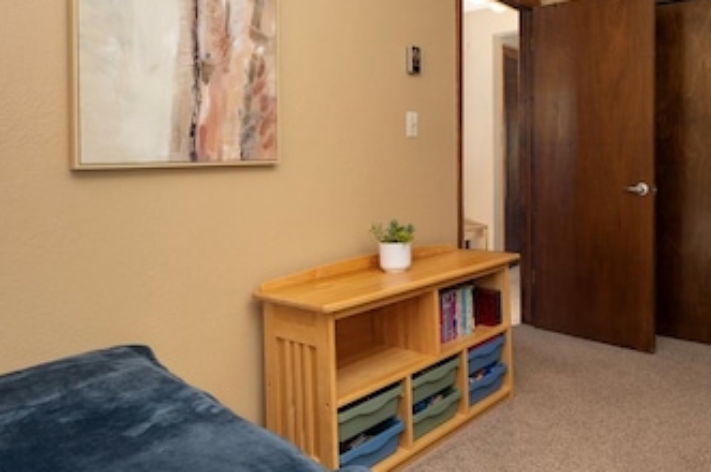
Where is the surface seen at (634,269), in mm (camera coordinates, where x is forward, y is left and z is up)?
(2761, -1519, -187)

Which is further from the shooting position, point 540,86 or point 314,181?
point 540,86

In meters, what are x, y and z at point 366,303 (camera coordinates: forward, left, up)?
(1.84, -0.06, -0.21)

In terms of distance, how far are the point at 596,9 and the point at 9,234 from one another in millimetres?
2780

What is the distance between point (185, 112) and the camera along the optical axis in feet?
5.74

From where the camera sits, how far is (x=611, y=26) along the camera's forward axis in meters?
2.69

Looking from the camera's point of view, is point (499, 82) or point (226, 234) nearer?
point (226, 234)

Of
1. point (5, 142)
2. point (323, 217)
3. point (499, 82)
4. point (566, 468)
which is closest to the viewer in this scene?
point (5, 142)

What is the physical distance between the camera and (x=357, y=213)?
2.31m

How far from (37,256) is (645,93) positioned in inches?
104

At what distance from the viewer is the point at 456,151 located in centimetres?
269

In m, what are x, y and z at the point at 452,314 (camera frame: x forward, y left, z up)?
(2.26, -0.41, -0.31)

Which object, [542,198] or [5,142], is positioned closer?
[5,142]

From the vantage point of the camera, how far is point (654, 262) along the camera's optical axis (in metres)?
2.72

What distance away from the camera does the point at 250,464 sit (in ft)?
3.10

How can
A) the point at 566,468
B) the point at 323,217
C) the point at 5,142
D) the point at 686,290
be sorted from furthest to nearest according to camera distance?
the point at 686,290
the point at 323,217
the point at 566,468
the point at 5,142

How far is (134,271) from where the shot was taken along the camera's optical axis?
1.76 meters

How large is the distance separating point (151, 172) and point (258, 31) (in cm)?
57

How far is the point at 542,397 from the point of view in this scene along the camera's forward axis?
2.40 m

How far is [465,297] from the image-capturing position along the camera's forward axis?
7.55ft

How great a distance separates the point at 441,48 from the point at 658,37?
139 centimetres

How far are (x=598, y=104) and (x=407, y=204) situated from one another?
1.31 meters

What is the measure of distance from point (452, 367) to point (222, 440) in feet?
4.43
